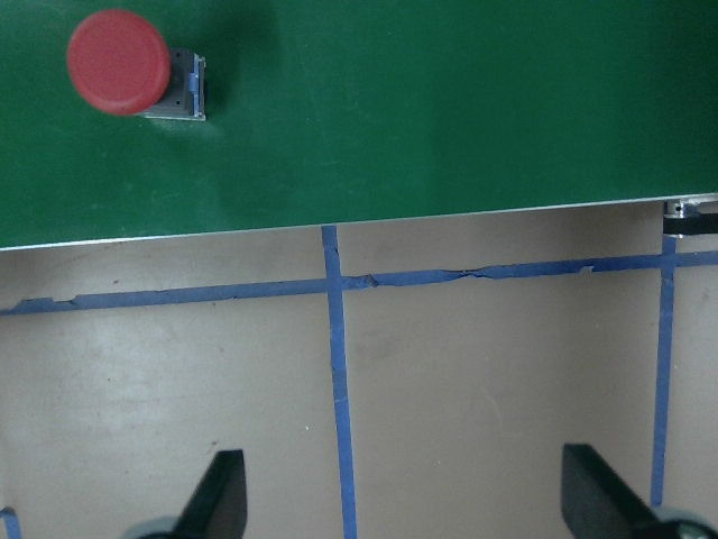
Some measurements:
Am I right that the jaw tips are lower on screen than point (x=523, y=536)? No.
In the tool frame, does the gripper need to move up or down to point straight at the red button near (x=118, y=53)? Up.
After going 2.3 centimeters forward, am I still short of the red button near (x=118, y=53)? Yes.
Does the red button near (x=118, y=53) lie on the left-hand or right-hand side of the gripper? left
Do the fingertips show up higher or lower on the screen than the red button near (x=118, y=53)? Lower.
